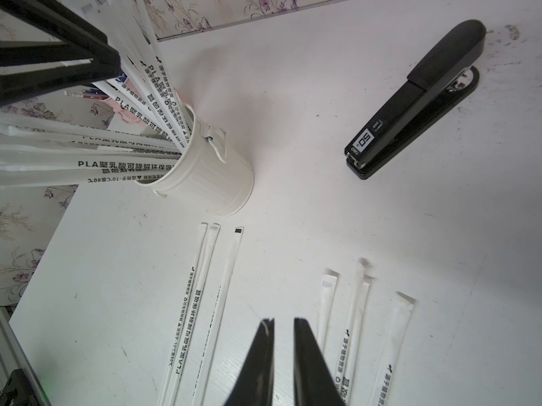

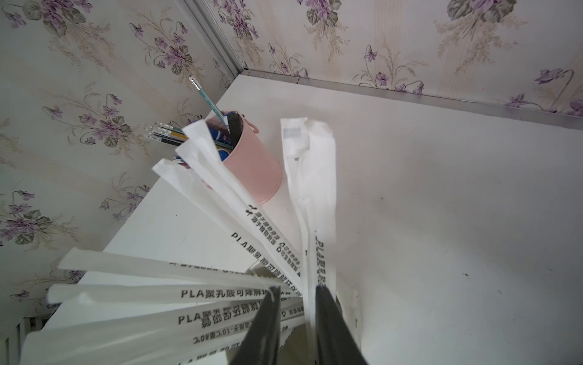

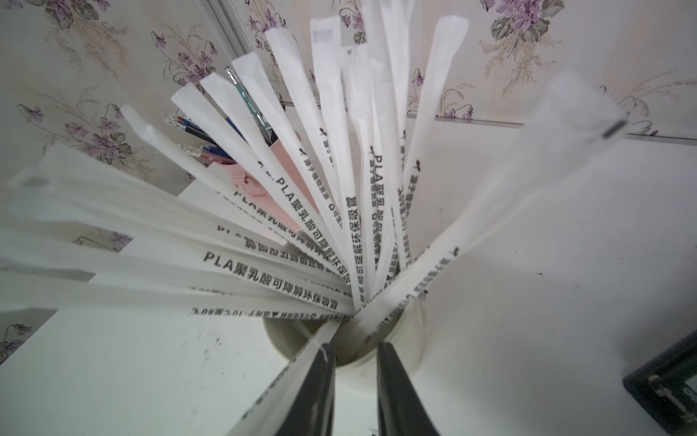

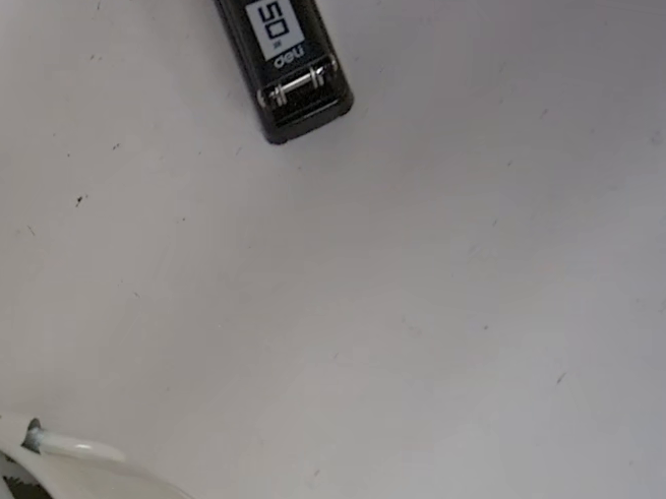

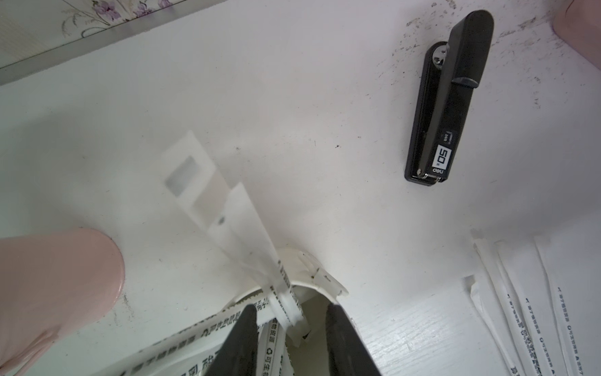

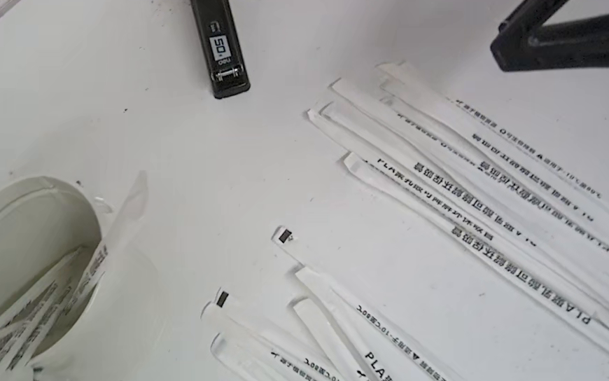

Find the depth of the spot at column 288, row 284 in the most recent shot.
Approx. 13.2 inches
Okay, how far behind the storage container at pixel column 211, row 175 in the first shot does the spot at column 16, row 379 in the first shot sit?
Approx. 6.4 inches
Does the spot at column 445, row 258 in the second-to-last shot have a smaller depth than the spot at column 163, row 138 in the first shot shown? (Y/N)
Y
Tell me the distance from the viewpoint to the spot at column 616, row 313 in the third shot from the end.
Approx. 9.6 inches
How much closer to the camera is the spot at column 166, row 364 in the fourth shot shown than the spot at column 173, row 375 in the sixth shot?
2.3 inches
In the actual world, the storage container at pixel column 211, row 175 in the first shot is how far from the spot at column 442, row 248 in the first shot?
Approx. 9.3 inches
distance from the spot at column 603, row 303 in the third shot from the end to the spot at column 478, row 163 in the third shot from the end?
Approx. 2.2 inches
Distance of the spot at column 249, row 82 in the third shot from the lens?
Approx. 5.4 inches
